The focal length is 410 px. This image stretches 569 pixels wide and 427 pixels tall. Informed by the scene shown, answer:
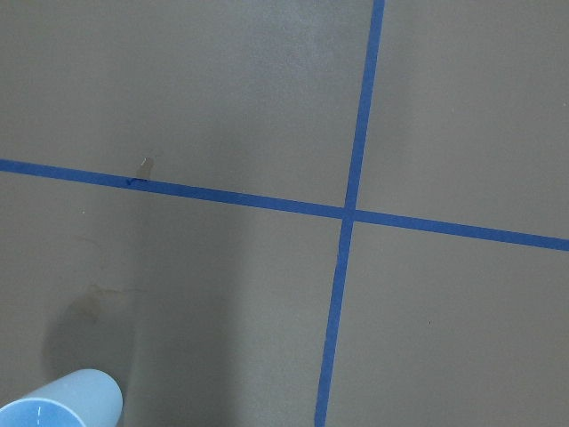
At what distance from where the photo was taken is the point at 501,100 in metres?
0.362

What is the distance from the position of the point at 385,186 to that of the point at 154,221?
0.202 meters

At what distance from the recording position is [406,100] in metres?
0.359

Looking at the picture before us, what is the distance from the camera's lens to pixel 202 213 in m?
0.353

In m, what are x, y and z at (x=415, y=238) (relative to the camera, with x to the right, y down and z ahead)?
(0.115, 0.023, 0.359)

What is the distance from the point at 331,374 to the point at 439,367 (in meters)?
0.096

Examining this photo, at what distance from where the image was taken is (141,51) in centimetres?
35.2

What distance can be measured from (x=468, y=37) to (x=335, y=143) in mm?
152

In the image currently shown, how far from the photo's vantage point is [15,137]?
34.8 centimetres

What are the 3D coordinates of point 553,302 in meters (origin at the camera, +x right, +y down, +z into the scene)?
(0.239, 0.080, 0.364)

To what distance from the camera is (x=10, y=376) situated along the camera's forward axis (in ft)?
1.136

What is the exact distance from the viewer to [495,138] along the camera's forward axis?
36.2cm

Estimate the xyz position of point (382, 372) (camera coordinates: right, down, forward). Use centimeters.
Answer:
(8.6, 14.0, 35.8)

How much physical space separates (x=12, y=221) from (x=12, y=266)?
0.038 meters

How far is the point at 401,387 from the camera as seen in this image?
358 mm

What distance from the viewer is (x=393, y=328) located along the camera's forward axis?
358 mm

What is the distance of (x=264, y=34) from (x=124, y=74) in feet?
0.409

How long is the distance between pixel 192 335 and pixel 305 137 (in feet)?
0.645
